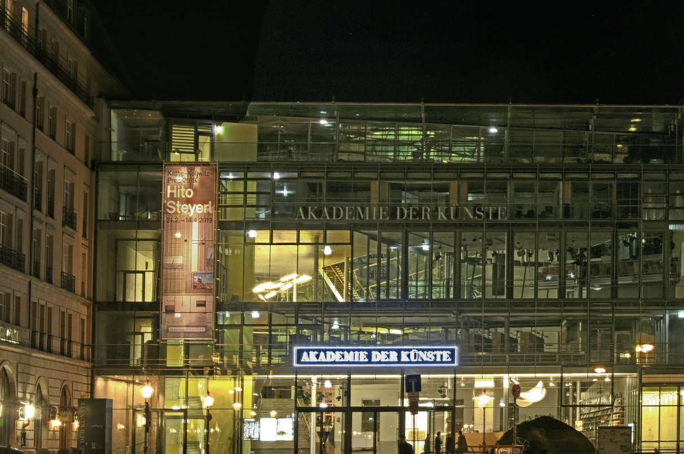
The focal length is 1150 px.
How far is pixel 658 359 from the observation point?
6069cm

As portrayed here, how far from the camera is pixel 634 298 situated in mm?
60764

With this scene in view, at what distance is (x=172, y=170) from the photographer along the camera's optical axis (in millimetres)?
61255

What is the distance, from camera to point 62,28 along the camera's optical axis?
60.1 meters

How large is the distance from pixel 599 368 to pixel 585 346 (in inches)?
61.0

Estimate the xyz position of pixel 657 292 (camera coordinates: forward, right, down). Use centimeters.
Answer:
(6101, 1676, 346)

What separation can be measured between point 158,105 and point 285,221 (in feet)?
32.4

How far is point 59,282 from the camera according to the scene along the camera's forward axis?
195 feet

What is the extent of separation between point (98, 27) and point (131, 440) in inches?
959

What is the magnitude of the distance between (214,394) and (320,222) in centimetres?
1088

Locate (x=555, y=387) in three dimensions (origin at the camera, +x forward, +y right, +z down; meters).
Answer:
(60.09, 11.20, 8.40)

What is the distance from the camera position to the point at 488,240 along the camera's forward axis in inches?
2424

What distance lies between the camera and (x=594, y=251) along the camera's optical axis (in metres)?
61.3

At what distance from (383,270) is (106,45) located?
22.5m

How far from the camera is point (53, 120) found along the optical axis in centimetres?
5960

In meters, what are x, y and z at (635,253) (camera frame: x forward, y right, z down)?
(61.16, 15.63, 1.43)

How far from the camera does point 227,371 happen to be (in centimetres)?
6100

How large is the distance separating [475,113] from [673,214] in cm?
1196
